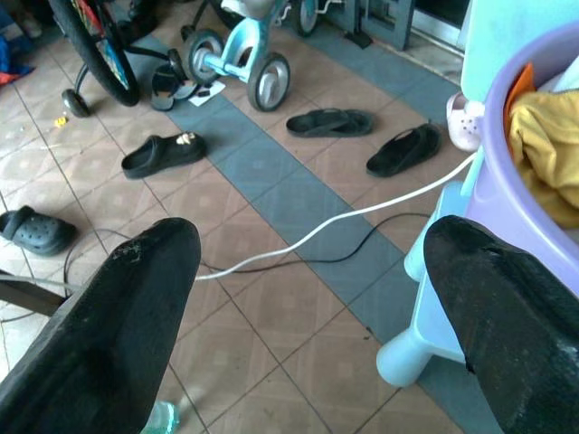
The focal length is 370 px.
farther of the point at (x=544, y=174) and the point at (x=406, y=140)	The point at (x=406, y=140).
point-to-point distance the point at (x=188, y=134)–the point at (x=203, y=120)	14 centimeters.
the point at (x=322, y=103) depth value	121 centimeters.
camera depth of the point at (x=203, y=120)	125 centimeters.
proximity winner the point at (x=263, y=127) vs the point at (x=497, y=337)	The point at (x=497, y=337).
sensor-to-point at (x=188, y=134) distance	113 centimeters.
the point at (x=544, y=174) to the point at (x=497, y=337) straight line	28 centimeters.
